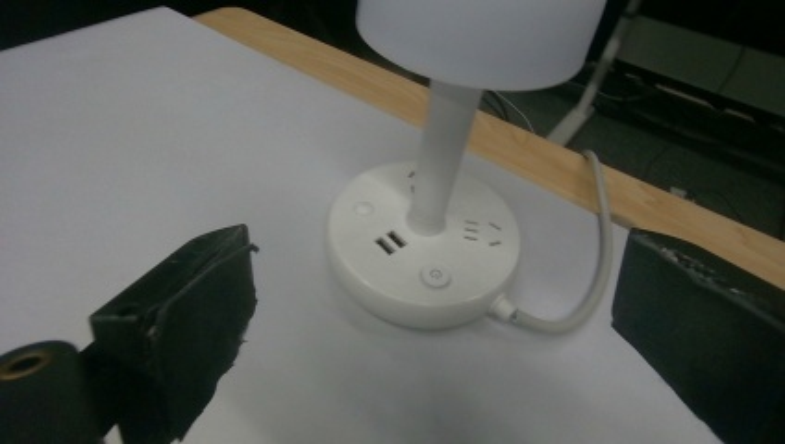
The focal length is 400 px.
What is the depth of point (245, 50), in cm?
42.3
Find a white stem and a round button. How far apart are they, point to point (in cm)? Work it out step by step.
White stem: at (454, 104), depth ≈ 17.1 cm
Round button: at (434, 272), depth ≈ 21.6 cm
Difference across the image ≈ 7.8 cm
Depth difference = 21.6 − 17.1 = 4.5 cm
Straight-line distance = √(difference across the image² + depth difference²) = √(7.8² + 4.5²) = 9.0 cm
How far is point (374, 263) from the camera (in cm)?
21.9
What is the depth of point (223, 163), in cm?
30.4
